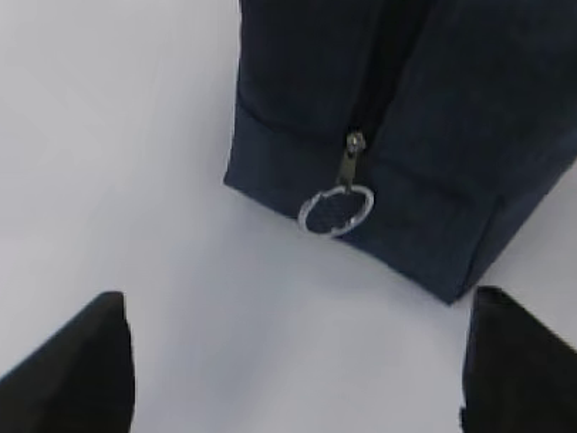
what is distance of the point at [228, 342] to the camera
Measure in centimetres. Around 31.8 cm.
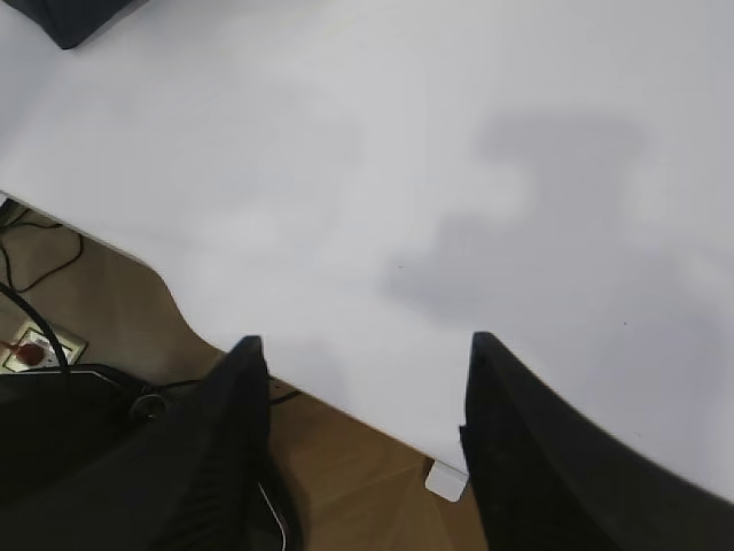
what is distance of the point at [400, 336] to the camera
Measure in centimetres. Around 32.5 cm.
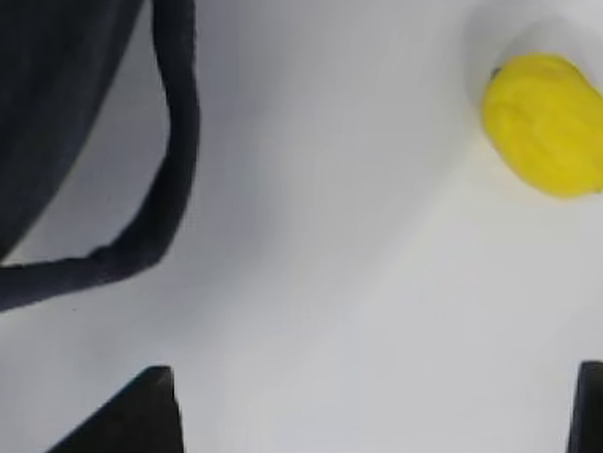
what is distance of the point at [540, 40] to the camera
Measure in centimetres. Around 34.0 cm.
